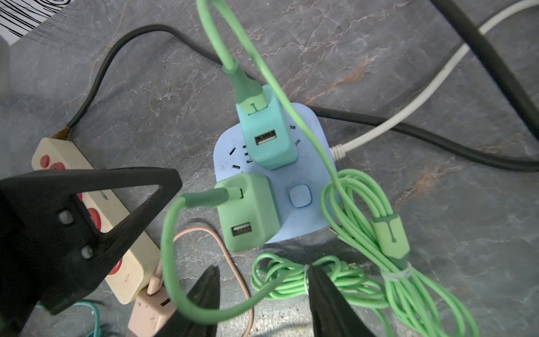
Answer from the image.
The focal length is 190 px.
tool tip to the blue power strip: 2.7 inches
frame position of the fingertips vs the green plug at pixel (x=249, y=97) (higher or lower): lower
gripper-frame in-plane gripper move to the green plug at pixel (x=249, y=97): left by 0.3 inches and up by 2.9 inches
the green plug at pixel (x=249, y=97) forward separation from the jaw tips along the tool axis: 1.6 inches
